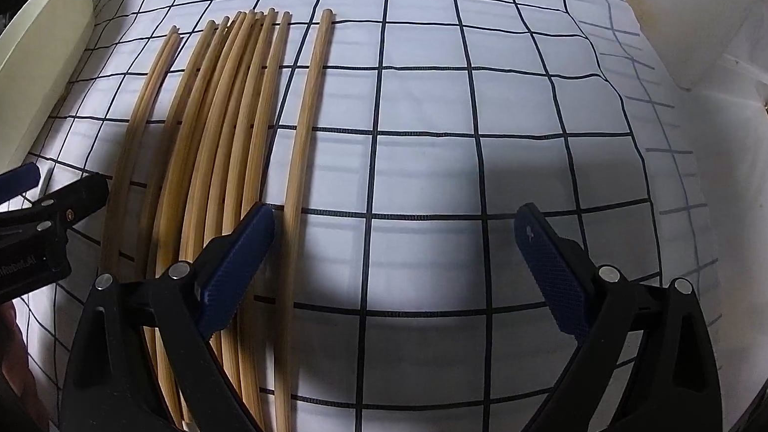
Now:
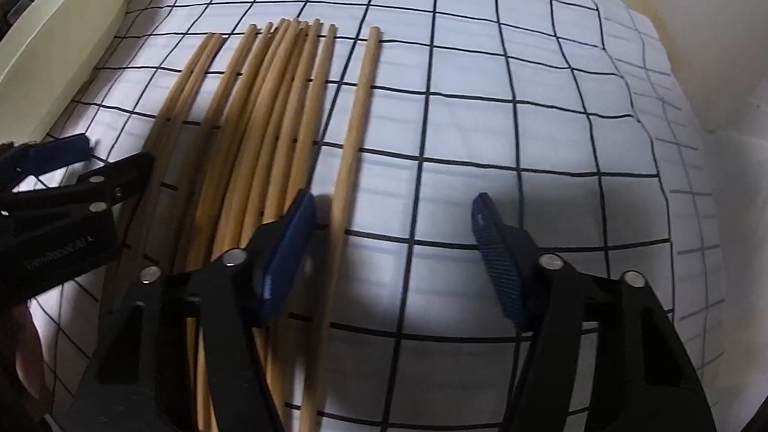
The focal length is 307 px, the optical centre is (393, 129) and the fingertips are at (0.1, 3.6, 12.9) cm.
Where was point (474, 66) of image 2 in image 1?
[428, 38]
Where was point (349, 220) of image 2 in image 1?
[306, 198]
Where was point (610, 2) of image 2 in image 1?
out of view
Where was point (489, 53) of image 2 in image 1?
[443, 24]
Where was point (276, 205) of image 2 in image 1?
[236, 191]
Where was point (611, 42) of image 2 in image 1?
[574, 5]
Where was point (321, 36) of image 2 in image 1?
[276, 24]
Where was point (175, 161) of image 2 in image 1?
[142, 160]
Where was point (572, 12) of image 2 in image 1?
out of view
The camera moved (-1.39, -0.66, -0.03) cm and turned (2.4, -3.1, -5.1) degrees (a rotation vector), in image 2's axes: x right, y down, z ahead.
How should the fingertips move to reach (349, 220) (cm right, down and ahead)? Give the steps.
In image 1: (306, 198)
Lens distortion: too large to triangulate
Estimated depth ≈ 12.3 cm
Right of the camera ≈ -1.8 cm
Down from the camera ≈ 3.8 cm
From the fingertips = (right, down, depth) − fingertips = (-1.8, 3.8, 12.3) − (0.1, 3.6, 12.9) = (-1.9, 0.2, -0.6) cm
Would closing now pinch that exact spot? yes
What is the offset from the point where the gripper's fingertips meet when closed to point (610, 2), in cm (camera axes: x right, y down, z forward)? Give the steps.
In image 1: out of view, so can't triangulate
Estimated depth ≈ 21.2 cm
Right of the camera ≈ 20.1 cm
Down from the camera ≈ -11.7 cm
From the fingertips = (right, down, depth) − fingertips = (20.1, -11.7, 21.2) − (0.1, 3.6, 12.9) = (20.0, -15.3, 8.3) cm
Would closing now pinch that exact spot? no
